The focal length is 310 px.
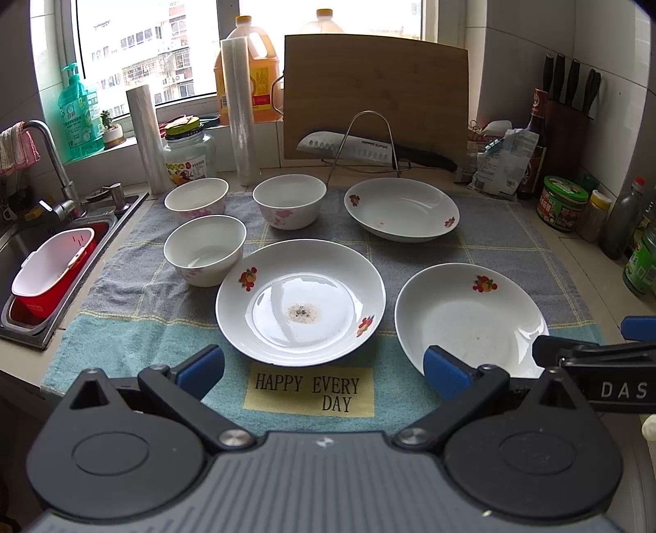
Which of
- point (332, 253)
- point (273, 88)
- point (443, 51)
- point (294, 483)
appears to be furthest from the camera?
point (273, 88)

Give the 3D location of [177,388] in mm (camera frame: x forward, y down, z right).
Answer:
(80, 34, -45)

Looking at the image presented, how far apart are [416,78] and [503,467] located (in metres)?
0.593

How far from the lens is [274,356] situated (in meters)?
0.284

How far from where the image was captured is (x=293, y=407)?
260 mm

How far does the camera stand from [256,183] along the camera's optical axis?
587 mm

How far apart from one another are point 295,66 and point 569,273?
589mm

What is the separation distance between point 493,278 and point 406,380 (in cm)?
17.0

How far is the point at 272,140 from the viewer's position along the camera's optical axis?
59.9 cm

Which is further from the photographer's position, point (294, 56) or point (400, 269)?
point (294, 56)

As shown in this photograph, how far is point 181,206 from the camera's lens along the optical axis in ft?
1.543

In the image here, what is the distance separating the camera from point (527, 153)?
475 mm

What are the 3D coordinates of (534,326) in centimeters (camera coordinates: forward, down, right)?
(28.4, 6.0, 23.2)

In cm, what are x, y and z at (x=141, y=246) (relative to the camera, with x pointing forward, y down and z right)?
(43.4, -4.4, -30.2)

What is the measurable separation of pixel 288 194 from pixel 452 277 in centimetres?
28.8

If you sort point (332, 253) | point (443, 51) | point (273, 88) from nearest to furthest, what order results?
point (332, 253), point (443, 51), point (273, 88)

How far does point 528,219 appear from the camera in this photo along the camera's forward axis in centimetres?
49.7

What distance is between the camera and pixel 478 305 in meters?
0.335

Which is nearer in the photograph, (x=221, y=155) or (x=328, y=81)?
(x=328, y=81)

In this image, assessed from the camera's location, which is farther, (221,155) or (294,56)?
(221,155)

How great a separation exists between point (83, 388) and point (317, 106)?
0.547 meters

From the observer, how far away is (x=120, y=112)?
0.624m

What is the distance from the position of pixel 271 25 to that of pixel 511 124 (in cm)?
55.5
